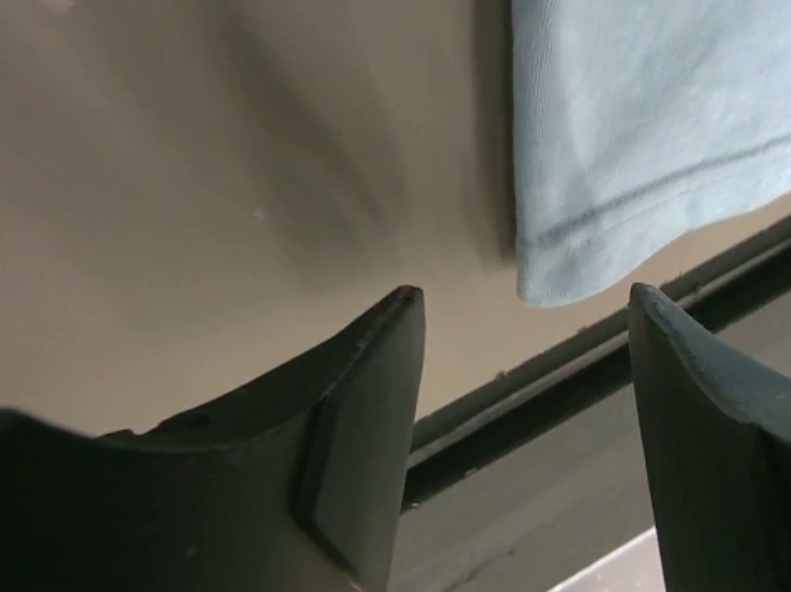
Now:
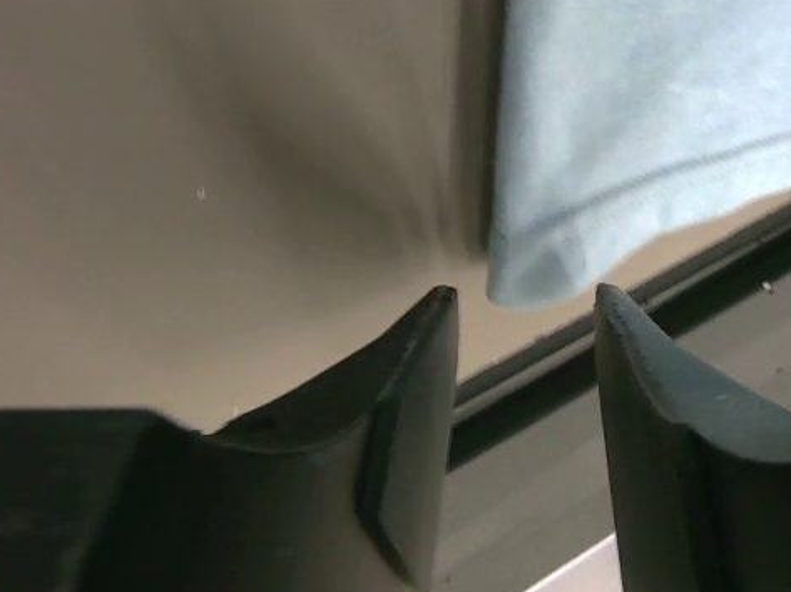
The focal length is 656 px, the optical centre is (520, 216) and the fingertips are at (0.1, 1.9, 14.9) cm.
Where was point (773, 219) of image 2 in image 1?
out of view
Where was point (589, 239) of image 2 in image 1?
[613, 241]
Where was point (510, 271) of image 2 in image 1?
[536, 272]
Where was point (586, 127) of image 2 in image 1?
[602, 135]
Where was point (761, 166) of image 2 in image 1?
out of view
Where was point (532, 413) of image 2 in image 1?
[583, 401]
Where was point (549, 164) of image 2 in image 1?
[566, 171]
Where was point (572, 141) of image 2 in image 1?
[589, 148]
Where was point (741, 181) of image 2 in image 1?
[772, 176]
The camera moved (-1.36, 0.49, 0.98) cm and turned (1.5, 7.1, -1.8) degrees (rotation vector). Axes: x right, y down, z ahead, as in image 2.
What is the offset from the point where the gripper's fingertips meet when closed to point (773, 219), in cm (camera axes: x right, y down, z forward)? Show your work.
Same point in image 1: out of view, so can't triangulate
Estimated depth ≈ 22.8 cm
Right of the camera = (x − centre x) × depth / focal length = (773 − 520) × 22.8 / 656 = 8.8 cm
Down from the camera = (y − centre y) × depth / focal length = (219 − 216) × 22.8 / 656 = 0.1 cm
From the fingertips = (right, down, depth) − fingertips = (8.8, 0.1, 22.8) − (0.1, 1.9, 14.9) = (8.7, -1.8, 7.9) cm
Would closing now pinch that exact spot? no
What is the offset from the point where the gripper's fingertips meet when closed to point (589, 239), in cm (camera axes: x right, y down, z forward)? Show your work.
Same point in image 1: (613, 241)
Lens distortion: small
With the camera's turn undone = (613, 241) rotated by (-1.5, -7.1, 1.8) degrees = (530, 260)
Disparity in x = 530 − 589 = -59 px
Pixels from centre = 530 − 520 = 10 px
Depth = (focal length × move right − pixels from centre × move ahead) / disparity = (656 × (-1.36) − 10 × 0.98) / (-59) = (-892.16 − 9.8) / (-59) = -901.96 / (-59) = 15.3 cm
Right of the camera = (x − centre x) × depth / focal length = (589 − 520) × 15.3 / 656 = 1.6 cm
Down from the camera = (y − centre y) × depth / focal length = (239 − 216) × 15.3 / 656 = 0.5 cm
From the fingertips = (right, down, depth) − fingertips = (1.6, 0.5, 15.3) − (0.1, 1.9, 14.9) = (1.5, -1.4, 0.4) cm
Would closing now pinch that exact spot? maybe
